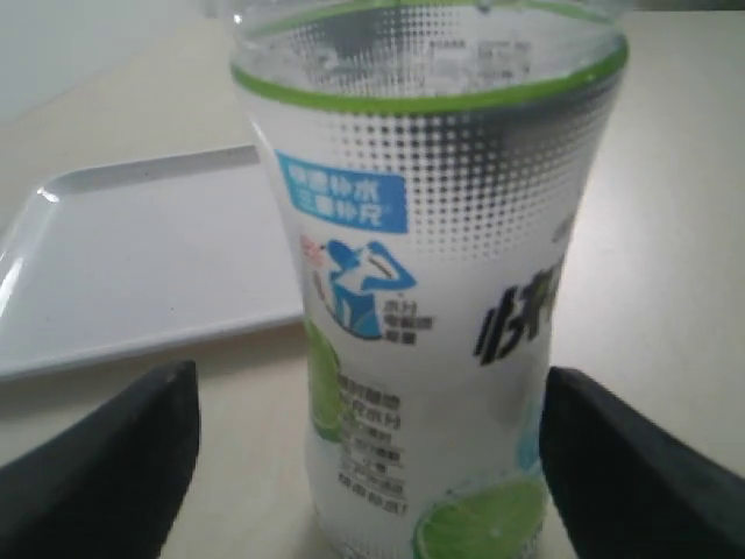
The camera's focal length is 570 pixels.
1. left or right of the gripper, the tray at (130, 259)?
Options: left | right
left
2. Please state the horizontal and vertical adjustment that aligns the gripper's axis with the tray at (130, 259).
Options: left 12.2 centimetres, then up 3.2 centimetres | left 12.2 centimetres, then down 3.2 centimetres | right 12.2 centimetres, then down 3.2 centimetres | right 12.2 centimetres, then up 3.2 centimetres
left 12.2 centimetres, then down 3.2 centimetres
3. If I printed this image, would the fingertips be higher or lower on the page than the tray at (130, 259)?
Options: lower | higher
lower
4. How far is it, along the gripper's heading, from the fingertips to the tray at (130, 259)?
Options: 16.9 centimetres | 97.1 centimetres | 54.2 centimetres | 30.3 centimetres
16.9 centimetres
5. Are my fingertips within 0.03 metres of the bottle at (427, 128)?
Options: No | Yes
No
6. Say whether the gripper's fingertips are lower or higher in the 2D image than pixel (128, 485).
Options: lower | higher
higher
